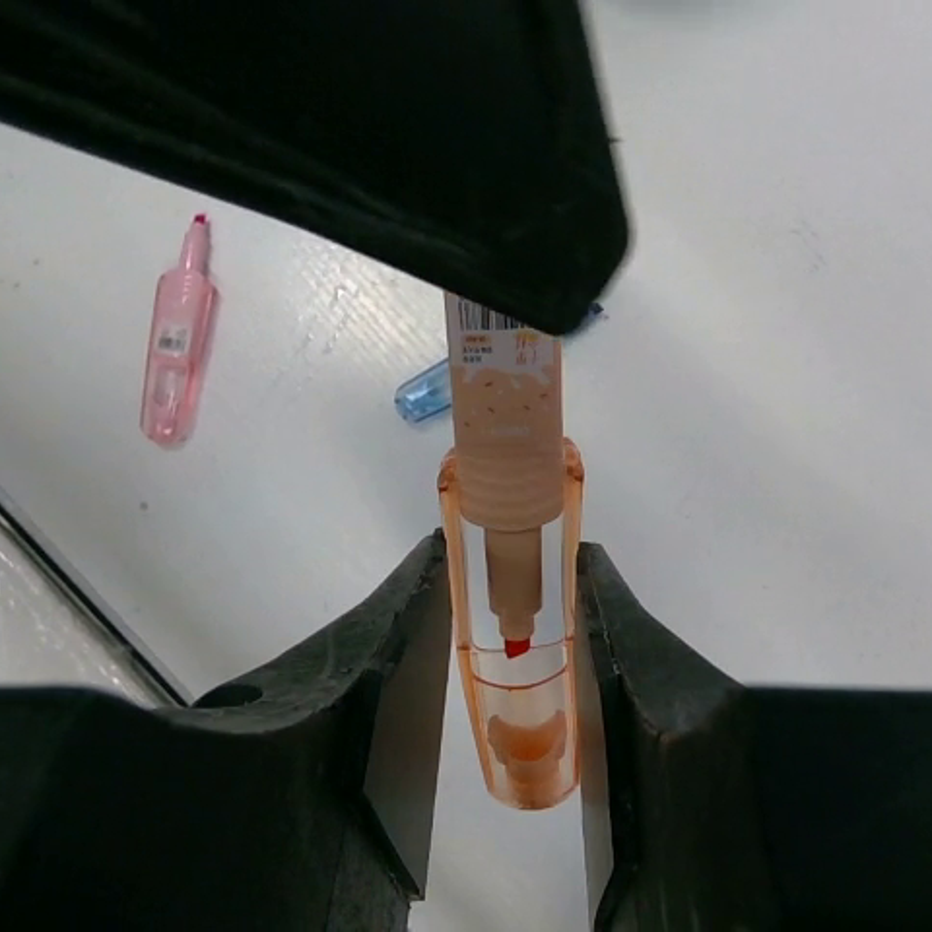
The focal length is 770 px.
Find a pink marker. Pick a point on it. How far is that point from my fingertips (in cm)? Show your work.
Where the fingertips would meet: at (512, 558), depth ~ 14.9 cm
Pink marker: at (183, 292), depth ~ 37.6 cm
Ahead = object depth - fingertip depth = 37.6 - 14.9 = 22.7 cm
Right of the fingertips ~ -17.3 cm
Down from the fingertips ~ -10.3 cm
Straight-line distance = sqrt(ahead**2 + right**2 + down**2) = sqrt(22.7**2 + (-17.3)**2 + (-10.3)**2) = 30.3 cm
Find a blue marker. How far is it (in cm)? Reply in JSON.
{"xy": [424, 397], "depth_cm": 37.6}
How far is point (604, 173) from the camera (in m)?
0.07
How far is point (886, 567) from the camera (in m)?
0.39
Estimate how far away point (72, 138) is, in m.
0.05
